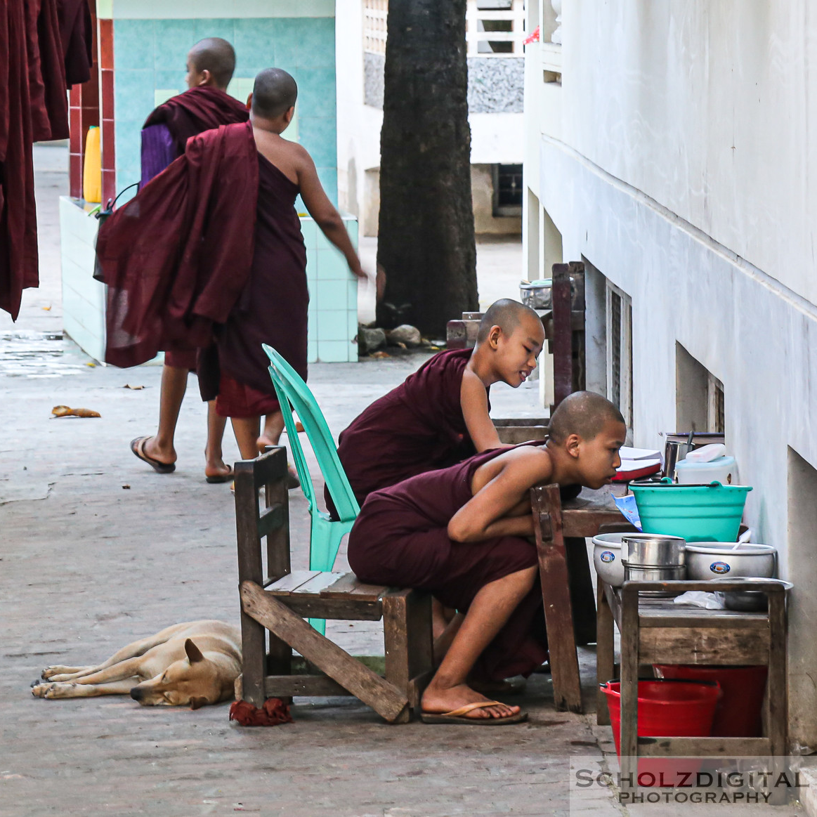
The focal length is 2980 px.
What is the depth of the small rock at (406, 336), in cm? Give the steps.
Edges: (386, 335), (421, 340)
True span ~ 28.6 cm
Apparent span = sqrt((421 - 386)**2 + (340 - 335)**2) = 35 px
Depth = focal length * true span / apparent span = 2980 * 28.6 / 35 = 2435.1 cm
